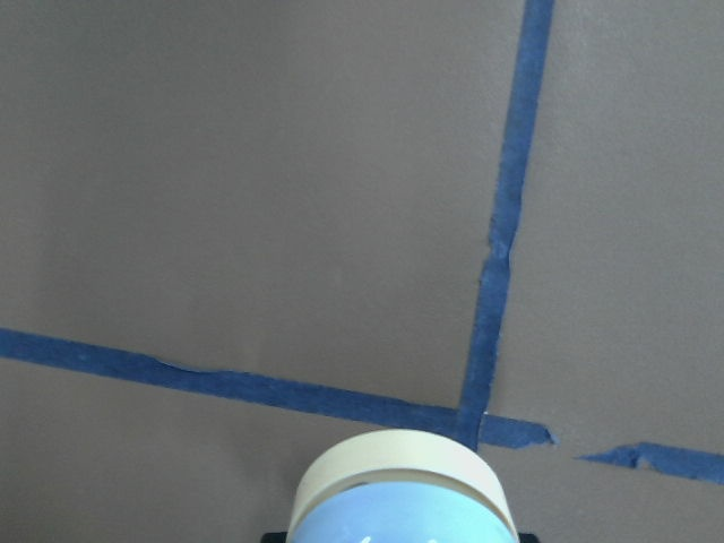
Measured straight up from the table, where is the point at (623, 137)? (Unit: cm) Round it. 0 cm.
